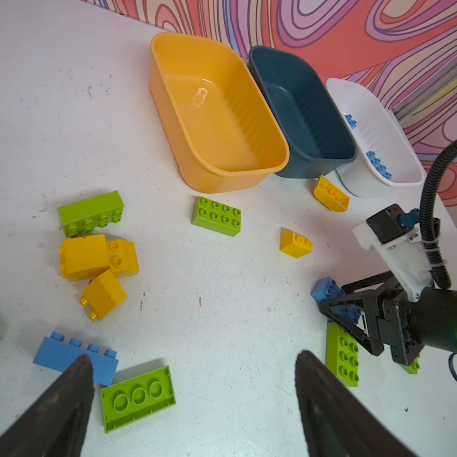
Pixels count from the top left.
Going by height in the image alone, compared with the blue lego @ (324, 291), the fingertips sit lower.
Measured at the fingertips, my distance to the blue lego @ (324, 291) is 31.2cm.
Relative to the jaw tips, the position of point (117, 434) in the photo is lower.
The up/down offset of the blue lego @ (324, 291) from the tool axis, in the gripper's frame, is 14.3cm down.
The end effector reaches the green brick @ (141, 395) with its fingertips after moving 4.4cm left, 15.1cm down and 8.4cm forward.
